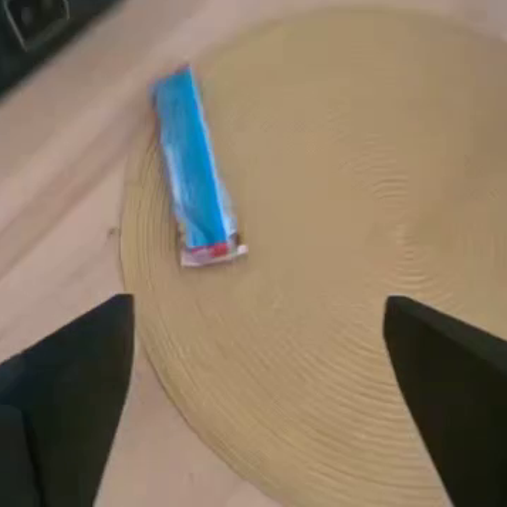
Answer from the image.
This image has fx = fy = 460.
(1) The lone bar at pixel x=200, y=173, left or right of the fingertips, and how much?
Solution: Left 1.9 centimeters
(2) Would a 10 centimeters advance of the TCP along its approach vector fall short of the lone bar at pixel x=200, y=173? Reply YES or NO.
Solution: YES
